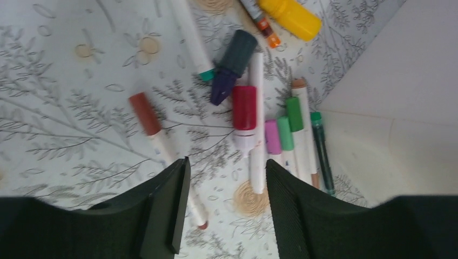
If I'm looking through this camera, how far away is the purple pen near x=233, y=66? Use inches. ~6.8 inches
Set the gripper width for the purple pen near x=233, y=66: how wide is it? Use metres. ~0.019 metres
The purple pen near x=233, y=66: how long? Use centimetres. ~5.8 centimetres
